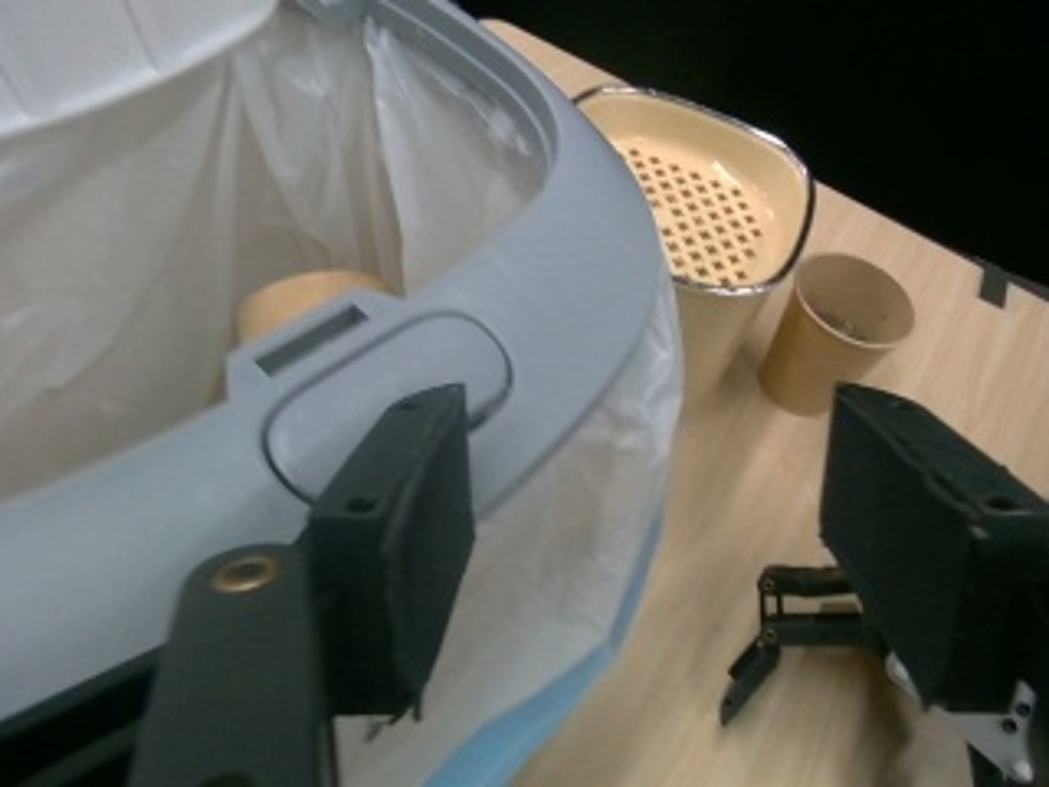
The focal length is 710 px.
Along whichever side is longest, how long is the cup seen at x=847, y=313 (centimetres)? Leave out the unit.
9.8
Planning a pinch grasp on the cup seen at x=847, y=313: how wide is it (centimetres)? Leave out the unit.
6.1
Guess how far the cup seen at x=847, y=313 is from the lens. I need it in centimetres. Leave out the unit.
43.7
